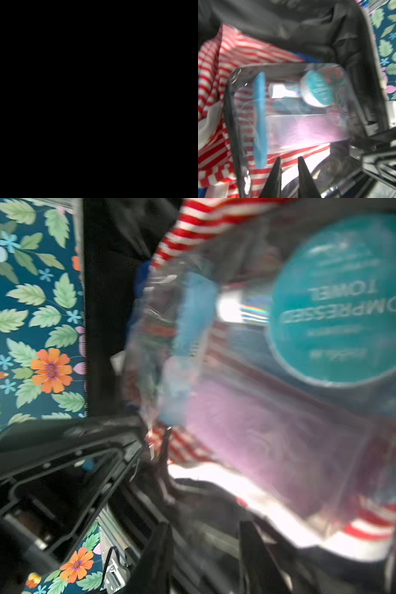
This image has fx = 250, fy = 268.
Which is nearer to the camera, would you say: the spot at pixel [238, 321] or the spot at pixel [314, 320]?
the spot at pixel [314, 320]
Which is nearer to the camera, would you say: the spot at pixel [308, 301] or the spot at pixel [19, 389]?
the spot at pixel [308, 301]
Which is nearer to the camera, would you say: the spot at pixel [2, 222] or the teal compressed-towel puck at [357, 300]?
the teal compressed-towel puck at [357, 300]
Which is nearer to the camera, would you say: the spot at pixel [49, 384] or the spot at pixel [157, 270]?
the spot at pixel [157, 270]
